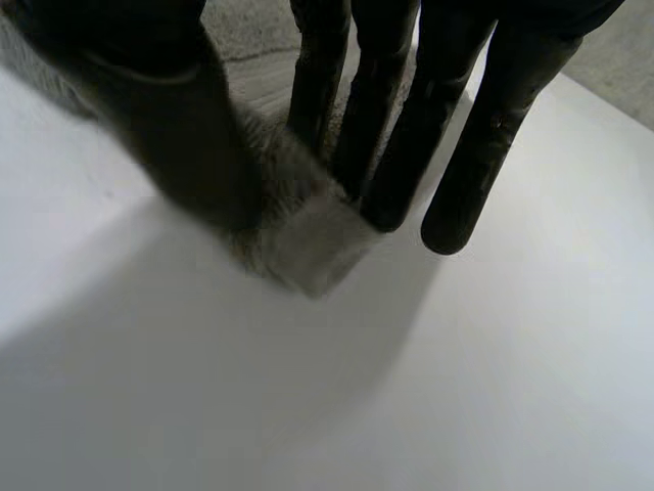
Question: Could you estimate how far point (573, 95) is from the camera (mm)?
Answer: 479 mm

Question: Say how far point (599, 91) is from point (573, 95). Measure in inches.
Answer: 3.7 in

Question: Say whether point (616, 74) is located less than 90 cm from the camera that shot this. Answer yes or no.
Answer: yes

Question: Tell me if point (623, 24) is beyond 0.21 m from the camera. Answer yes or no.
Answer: yes

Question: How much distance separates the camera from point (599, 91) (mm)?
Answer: 536 mm

